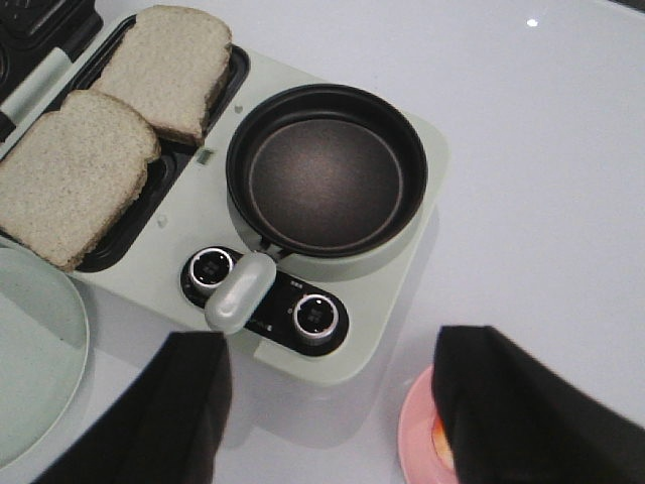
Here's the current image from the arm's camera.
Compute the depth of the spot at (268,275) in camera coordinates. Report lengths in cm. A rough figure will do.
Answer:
About 35 cm
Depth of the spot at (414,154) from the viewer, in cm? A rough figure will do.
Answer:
About 42 cm
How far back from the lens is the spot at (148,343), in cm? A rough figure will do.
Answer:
About 41 cm
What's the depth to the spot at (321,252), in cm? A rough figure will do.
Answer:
About 38 cm
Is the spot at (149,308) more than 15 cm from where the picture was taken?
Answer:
Yes
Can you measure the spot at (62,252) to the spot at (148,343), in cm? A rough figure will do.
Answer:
About 10 cm
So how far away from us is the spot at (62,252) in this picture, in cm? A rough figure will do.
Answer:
About 36 cm
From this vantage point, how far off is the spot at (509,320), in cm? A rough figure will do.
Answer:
About 44 cm
